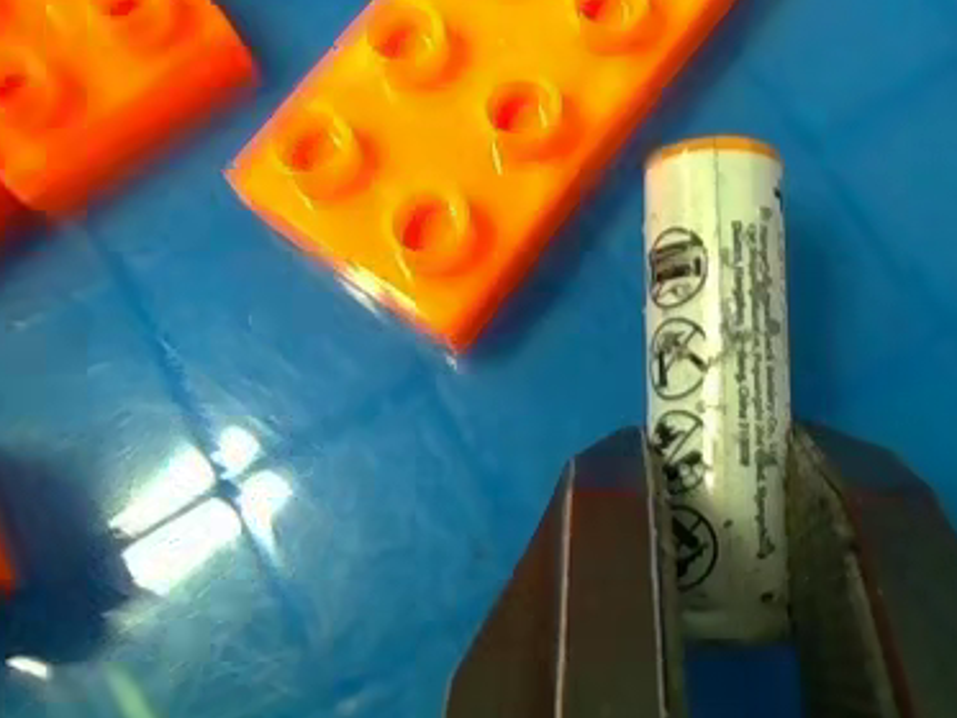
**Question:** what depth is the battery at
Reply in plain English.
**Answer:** The camera is 9.5 centimetres from the battery.

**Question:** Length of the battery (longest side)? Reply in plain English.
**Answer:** Approximately 4.9 centimetres.

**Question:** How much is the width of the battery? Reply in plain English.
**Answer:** About 1.3 centimetres, judging by the image.

